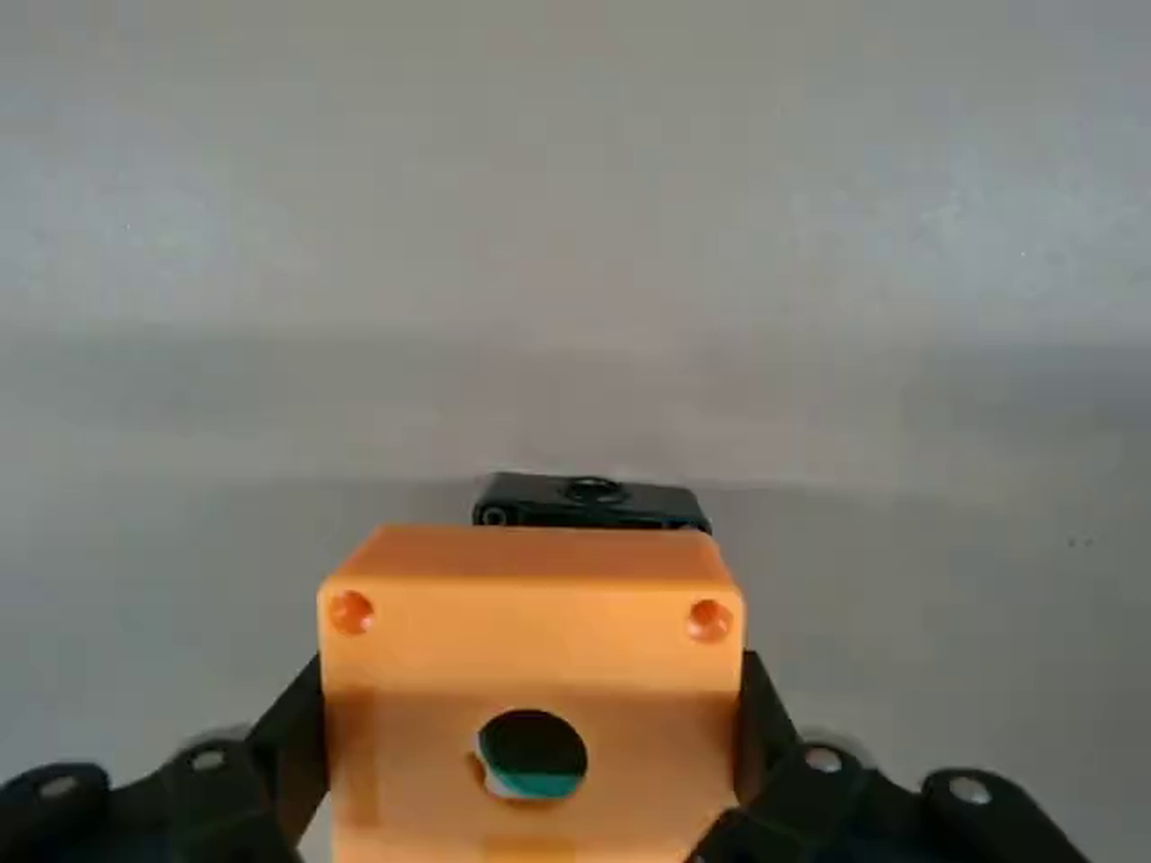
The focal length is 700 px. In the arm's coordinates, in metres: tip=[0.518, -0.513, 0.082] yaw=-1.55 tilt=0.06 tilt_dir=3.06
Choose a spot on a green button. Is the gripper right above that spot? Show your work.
Green button: at (533, 781)
Spot straight below the gripper: (541, 667)
Gap right in the picture ~ 0.000 m
Gap up in the picture ~ -0.008 m
Picture right, in the arm's axes = (cos(yaw), sin(yaw)) = (cos(-1.55), sin(-1.55)) = (0.021, -1.000)
Picture up, in the arm's axes = (-sin(yaw), cos(yaw)) = (1.000, 0.021)
Move = gap right * picture right + gap up * picture up = 0.000 * (0.021, -1.000) + (-0.008) * (1.000, 0.021) = (-0.008, 0.000) m
New position = tip + move = (0.518, -0.513) + (-0.008, 0.000) = (0.510, -0.513) m
Length of the move = sqrt((-0.008)**2 + 0.000**2) = 0.008 m
Lined up (within 0.02 m)? 0.008 < 0.02, so yes
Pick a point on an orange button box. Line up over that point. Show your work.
Orange button box: at (533, 693)
Spot straight below the gripper: (541, 667)
Gap right in the picture ~ 0.000 m
Gap up in the picture ~ 0.011 m (measured parallel to the ground, though from here the point appears below the landing spot)
Picture right, in the arm's axes = (cos(yaw), sin(yaw)) = (cos(-1.55), sin(-1.55)) = (0.021, -1.000)
Picture up, in the arm's axes = (-sin(yaw), cos(yaw)) = (1.000, 0.021)
Move = gap right * picture right + gap up * picture up = 0.000 * (0.021, -1.000) + 0.011 * (1.000, 0.021) = (0.011, 0.000) m
New position = tip + move = (0.518, -0.513) + (0.011, 0.000) = (0.529, -0.513) m
Length of the move = sqrt(0.011**2 + 0.000**2) = 0.011 m
Lined up before the move (within 0.02 m)? 0.011 < 0.02, so yes
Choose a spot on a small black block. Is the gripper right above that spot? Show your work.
Small black block: at (592, 504)
Spot straight below the gripper: (541, 667)
Gap right in the picture ~ 0.010 m
Gap up in the picture ~ 0.022 m
Picture right, in the arm's axes = (cos(yaw), sin(yaw)) = (cos(-1.55), sin(-1.55)) = (0.021, -1.000)
Picture up, in the arm's axes = (-sin(yaw), cos(yaw)) = (1.000, 0.021)
Move = gap right * picture right + gap up * picture up = 0.010 * (0.021, -1.000) + 0.022 * (1.000, 0.021) = (0.022, -0.010) m
New position = tip + move = (0.518, -0.513) + (0.022, -0.010) = (0.540, -0.523) m
Length of the move = sqrt(0.022**2 + (-0.010)**2) = 0.024 m
Lined up (within 0.02 m)? 0.024 >= 0.02, so no
